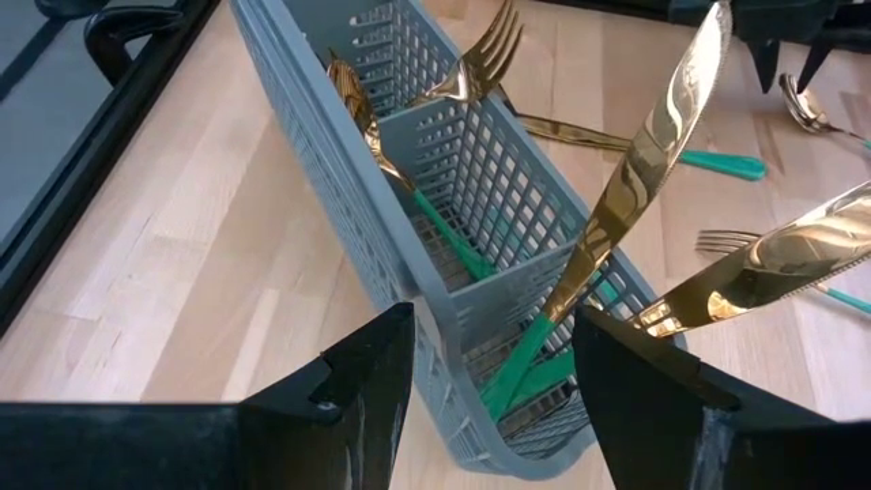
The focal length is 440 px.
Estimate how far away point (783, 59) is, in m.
0.44
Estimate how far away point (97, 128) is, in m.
0.33
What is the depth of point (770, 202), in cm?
35.8
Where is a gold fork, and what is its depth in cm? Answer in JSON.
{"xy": [477, 74], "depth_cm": 21.7}
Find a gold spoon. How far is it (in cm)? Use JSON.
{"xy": [803, 104], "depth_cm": 40.6}
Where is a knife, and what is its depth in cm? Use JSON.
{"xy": [645, 165], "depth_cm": 16.9}
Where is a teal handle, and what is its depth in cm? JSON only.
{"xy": [739, 165], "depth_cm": 36.9}
